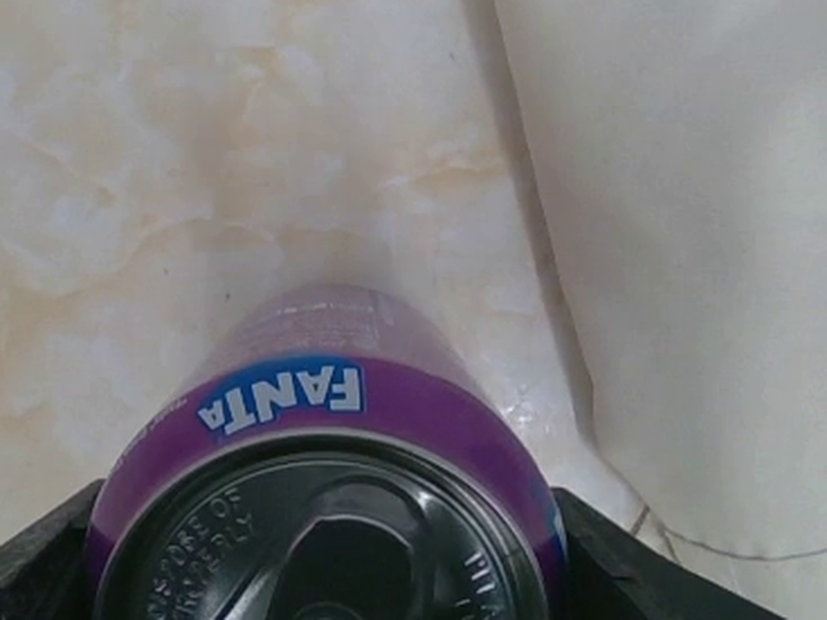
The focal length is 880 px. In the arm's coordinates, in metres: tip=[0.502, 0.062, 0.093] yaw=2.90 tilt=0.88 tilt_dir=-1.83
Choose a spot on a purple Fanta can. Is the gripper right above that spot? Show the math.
Purple Fanta can: at (326, 612)
Where the gripper would land: (337, 501)
Gap right in the picture ~ -0.001 m
Gap up in the picture ~ -0.008 m
Picture right, in the arm's axes = (cos(yaw), sin(yaw)) = (cos(2.90), sin(2.90)) = (-0.971, 0.239)
Picture up, in the arm's axes = (-sin(yaw), cos(yaw)) = (-0.239, -0.971)
Move = gap right * picture right + gap up * picture up = -0.001 * (-0.971, 0.239) + (-0.008) * (-0.239, -0.971) = (0.003, 0.008) m
Goal = tip + move = (0.502, 0.062) + (0.003, 0.008) = (0.505, 0.070) m
Distance to move = sqrt(0.003**2 + 0.008**2) = 0.009 m
Lined up (within 0.02 m)? 0.009 < 0.02, so yes
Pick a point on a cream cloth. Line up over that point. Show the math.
Cream cloth: at (810, 174)
Where the gripper would land: (337, 501)
Gap right in the picture ~ 0.093 m
Gap up in the picture ~ 0.062 m
Picture right, in the arm's axes = (cos(yaw), sin(yaw)) = (cos(2.90), sin(2.90)) = (-0.971, 0.239)
Picture up, in the arm's axes = (-sin(yaw), cos(yaw)) = (-0.239, -0.971)
Move = gap right * picture right + gap up * picture up = 0.093 * (-0.971, 0.239) + 0.062 * (-0.239, -0.971) = (-0.105, -0.038) m
Goal = tip + move = (0.502, 0.062) + (-0.105, -0.038) = (0.397, 0.024) m
Distance to move = sqrt((-0.105)**2 + (-0.038)**2) = 0.112 m
Already lined up (within 0.02 m)? 0.112 >= 0.02, so no
